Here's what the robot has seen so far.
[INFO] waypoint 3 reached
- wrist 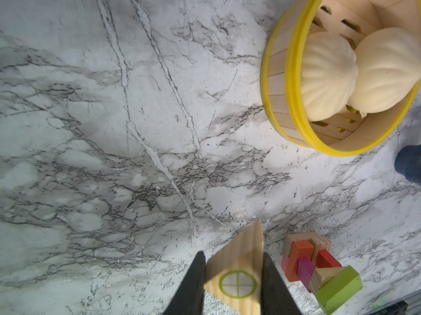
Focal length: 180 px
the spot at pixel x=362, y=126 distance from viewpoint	20.6 cm
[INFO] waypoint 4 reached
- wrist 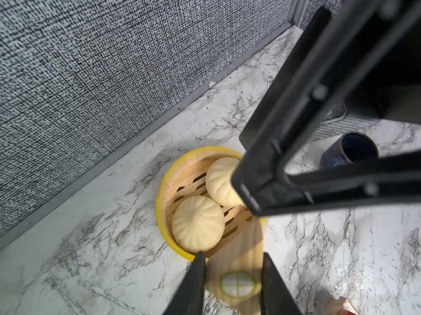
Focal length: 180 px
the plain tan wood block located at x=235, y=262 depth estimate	7.9 cm
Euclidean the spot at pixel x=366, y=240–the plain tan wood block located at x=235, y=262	34.0 cm
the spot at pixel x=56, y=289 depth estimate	28.3 cm
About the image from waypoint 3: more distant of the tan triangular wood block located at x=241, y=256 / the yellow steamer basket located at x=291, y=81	the yellow steamer basket
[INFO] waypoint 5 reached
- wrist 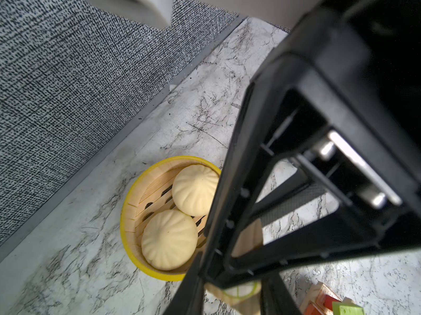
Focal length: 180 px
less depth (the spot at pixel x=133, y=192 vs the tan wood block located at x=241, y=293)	the tan wood block located at x=241, y=293
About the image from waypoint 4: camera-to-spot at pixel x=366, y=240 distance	27.4 cm
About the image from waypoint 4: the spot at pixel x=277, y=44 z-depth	48.5 cm
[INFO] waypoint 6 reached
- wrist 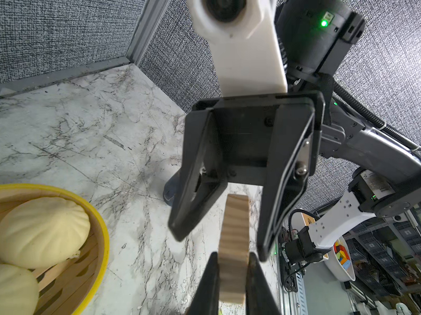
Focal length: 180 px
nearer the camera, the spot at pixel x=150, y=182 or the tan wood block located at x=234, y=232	the tan wood block located at x=234, y=232
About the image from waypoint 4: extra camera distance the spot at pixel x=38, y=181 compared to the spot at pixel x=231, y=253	25.0 cm
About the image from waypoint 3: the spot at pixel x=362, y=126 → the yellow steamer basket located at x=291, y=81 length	14.0 cm
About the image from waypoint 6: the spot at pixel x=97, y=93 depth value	45.3 cm
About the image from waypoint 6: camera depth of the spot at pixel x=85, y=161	35.2 cm
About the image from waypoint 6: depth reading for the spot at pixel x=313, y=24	13.8 cm
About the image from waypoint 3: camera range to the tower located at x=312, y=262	25.6 cm
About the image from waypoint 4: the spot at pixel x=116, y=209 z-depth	32.6 cm
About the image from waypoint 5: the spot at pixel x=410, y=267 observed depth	25.9 cm
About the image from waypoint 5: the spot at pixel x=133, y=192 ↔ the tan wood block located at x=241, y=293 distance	23.2 cm
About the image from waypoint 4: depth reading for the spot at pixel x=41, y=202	35.7 cm
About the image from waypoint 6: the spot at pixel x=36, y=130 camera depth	33.3 cm
